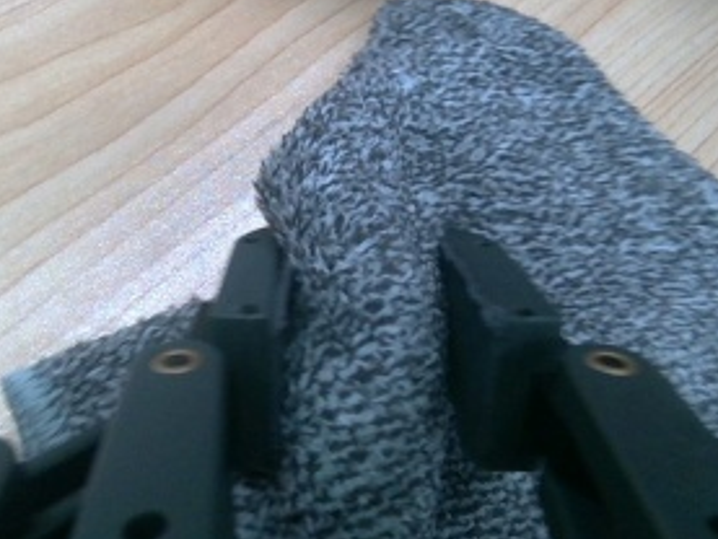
Q: From the camera, how far is the spot at <690, 325>?
1) 3 centimetres
2) 11 centimetres
3) 6 centimetres
4) 2 centimetres
A: 2
Q: Work out how far the cloth @ <555, 208> is from the spot at <60, 519>.
1) 10 centimetres
2) 30 centimetres
3) 21 centimetres
4) 14 centimetres
A: 1
Q: how far away is the cloth @ <555, 208> from the camera in this shot
1) 12 centimetres
2) 19 centimetres
3) 7 centimetres
A: 1
Q: Estimate the extra distance from the camera to the spot at <133, 120> compared with the spot at <60, 519>.
1) 6 centimetres
2) 23 centimetres
3) 12 centimetres
4) 3 centimetres
A: 1
